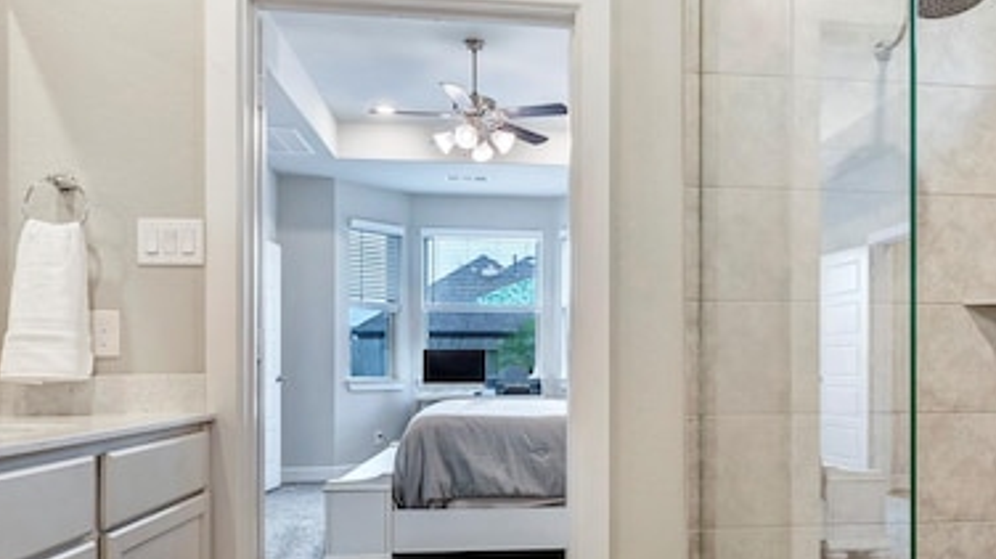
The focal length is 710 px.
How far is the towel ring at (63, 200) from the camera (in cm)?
186.4
